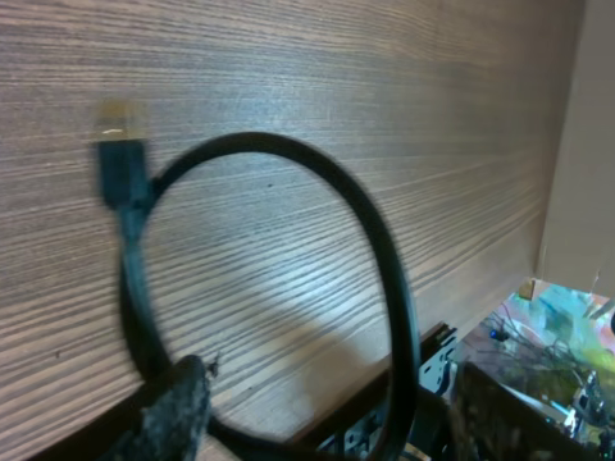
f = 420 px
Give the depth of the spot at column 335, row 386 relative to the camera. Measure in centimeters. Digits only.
42.2
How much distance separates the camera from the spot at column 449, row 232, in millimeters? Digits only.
516
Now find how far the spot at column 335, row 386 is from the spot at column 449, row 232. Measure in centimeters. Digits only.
23.7
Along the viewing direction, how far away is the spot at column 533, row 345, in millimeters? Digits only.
2189
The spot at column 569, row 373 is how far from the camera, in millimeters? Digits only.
2061
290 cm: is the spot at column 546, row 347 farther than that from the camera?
no
